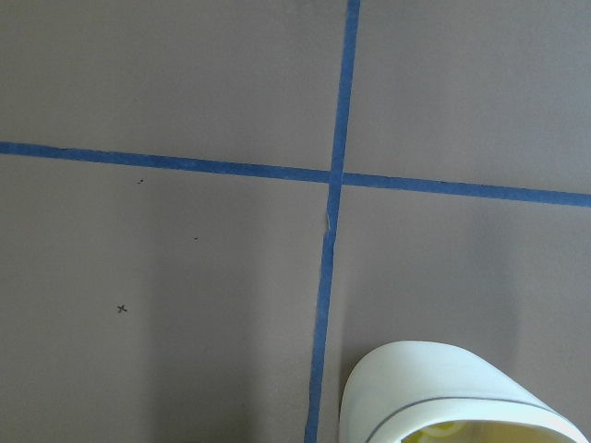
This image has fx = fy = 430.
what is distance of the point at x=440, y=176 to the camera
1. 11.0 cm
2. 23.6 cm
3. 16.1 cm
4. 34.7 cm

4

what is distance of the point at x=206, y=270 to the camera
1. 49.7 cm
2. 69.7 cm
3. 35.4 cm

3

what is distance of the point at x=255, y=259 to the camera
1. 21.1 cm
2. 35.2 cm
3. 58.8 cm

2

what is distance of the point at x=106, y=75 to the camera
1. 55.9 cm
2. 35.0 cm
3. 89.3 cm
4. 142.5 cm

2

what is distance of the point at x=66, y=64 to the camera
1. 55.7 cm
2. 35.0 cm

2

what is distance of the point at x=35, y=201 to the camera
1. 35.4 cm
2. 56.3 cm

1

